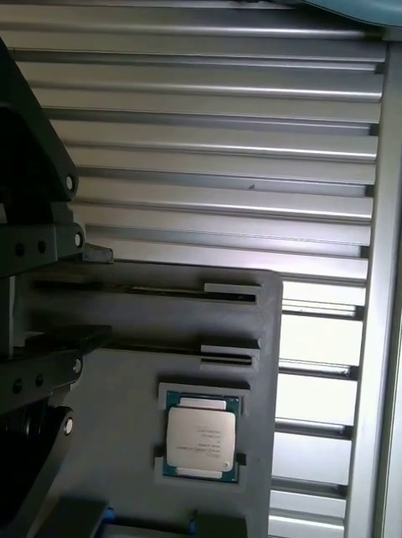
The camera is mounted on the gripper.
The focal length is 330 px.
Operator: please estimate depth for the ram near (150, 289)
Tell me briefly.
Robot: The ram near (150, 289) is at a depth of 218 mm.
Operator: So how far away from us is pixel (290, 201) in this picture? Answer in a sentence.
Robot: The estimated depth of pixel (290, 201) from the camera is 219 mm.
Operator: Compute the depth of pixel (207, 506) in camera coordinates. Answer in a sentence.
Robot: Relative to the camera, pixel (207, 506) sits at a depth of 214 mm.
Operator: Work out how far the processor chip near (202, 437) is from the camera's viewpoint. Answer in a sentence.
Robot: The processor chip near (202, 437) has a depth from the camera of 201 mm.
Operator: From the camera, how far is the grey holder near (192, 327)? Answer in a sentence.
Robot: In this image, the depth of the grey holder near (192, 327) is roughly 215 mm.
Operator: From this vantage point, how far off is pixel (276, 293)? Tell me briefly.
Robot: Pixel (276, 293) has a depth from the camera of 212 mm.
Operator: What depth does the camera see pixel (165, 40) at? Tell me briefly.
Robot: The image puts pixel (165, 40) at a depth of 224 mm.
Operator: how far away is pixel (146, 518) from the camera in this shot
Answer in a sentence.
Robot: Relative to the camera, pixel (146, 518) sits at a depth of 217 mm.
